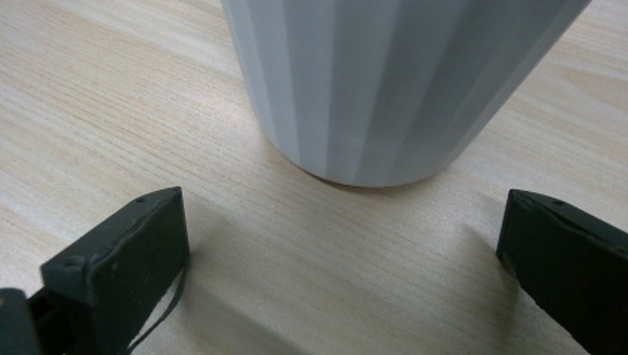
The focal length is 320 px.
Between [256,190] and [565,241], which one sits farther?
[256,190]

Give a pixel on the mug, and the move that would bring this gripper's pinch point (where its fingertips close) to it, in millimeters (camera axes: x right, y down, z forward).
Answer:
(385, 82), offset (5, -24, -52)

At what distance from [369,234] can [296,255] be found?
0.93 inches

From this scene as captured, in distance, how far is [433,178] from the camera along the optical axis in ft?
0.36

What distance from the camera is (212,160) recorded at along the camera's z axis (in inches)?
4.50

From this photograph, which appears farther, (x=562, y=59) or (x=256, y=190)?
(x=562, y=59)

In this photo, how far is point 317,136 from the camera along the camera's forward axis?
83 mm

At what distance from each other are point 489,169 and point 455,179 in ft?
0.04

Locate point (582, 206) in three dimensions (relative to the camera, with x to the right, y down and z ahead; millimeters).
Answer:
(89, 10, 106)

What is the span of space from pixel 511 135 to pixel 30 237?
169mm

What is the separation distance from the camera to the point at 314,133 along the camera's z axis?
0.269ft

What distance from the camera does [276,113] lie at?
0.09 m

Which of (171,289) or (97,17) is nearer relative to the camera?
(171,289)

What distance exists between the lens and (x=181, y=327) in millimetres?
91

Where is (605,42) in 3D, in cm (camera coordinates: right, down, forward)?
(12.8, -5.9, 14.0)

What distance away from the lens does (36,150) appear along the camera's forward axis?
0.12 meters

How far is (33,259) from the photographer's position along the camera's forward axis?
0.326 ft
